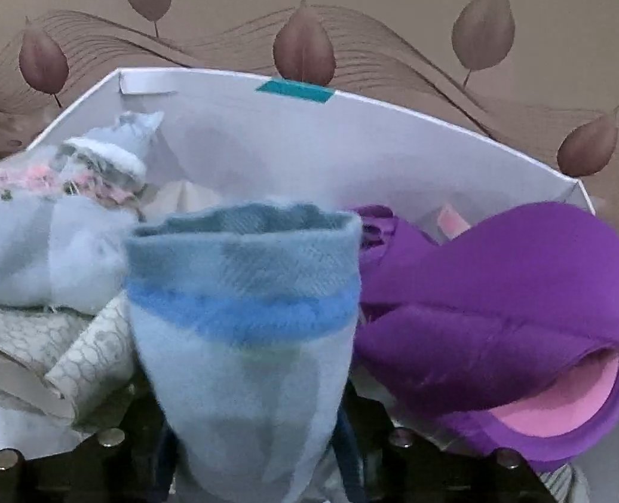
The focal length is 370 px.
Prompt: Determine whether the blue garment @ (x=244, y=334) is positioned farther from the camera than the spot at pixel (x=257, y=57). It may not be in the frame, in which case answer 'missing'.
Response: nope

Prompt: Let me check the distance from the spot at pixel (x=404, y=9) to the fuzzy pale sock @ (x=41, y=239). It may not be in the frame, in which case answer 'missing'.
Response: roughly 28.7 cm

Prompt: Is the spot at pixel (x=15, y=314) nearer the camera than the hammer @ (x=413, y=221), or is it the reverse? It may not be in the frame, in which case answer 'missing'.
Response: missing

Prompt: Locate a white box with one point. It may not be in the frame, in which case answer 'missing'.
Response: (x=471, y=155)

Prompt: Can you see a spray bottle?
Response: nope

